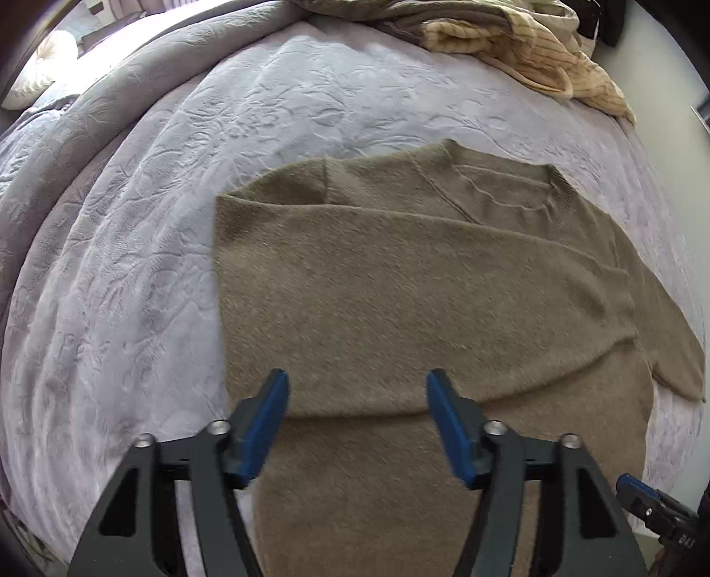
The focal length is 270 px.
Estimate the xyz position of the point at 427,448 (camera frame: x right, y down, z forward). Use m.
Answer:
(0.043, 0.090, 0.146)

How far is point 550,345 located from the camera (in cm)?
16.8

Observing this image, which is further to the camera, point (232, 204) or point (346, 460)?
point (232, 204)

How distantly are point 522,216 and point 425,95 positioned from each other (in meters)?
0.164

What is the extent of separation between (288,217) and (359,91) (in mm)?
167

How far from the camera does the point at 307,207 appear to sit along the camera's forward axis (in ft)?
0.588

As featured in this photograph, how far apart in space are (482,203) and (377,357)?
148mm

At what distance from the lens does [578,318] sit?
0.176 m

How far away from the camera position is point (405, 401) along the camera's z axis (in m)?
0.152

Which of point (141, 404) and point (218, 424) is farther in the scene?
point (141, 404)

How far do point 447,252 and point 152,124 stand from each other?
1.104ft

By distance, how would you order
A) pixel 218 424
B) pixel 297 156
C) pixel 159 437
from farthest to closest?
pixel 297 156 > pixel 159 437 > pixel 218 424

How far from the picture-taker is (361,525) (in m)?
0.129

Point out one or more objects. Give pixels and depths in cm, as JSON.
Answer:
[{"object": "bed", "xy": [133, 248], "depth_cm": 16.2}]

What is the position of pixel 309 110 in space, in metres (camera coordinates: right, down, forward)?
(-0.042, -0.173, 0.203)

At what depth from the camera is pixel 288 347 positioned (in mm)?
155

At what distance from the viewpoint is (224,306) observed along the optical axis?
0.512ft

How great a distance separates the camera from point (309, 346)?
15.7 cm
